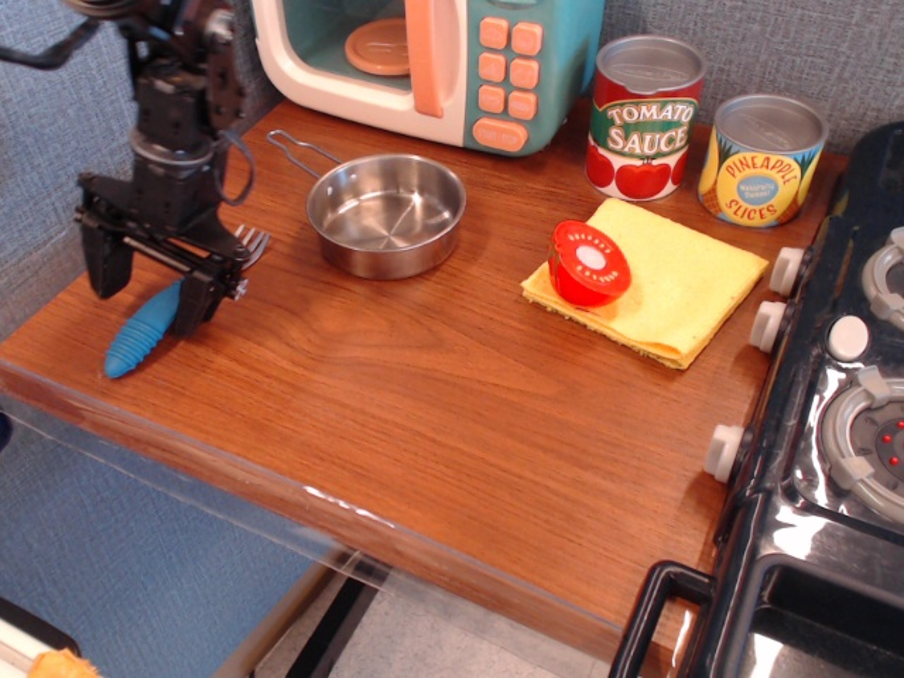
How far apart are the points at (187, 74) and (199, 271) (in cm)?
10.1
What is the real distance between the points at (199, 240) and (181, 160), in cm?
4.7
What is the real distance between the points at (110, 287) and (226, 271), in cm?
8.0
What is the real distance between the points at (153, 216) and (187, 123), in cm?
6.0
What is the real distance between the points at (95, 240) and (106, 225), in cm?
1.0
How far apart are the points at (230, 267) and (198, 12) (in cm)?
13.6
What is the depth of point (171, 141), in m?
0.421
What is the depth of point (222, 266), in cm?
46.1
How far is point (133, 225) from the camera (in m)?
0.475
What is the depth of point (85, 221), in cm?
46.2
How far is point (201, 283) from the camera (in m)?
0.455
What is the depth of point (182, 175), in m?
0.431
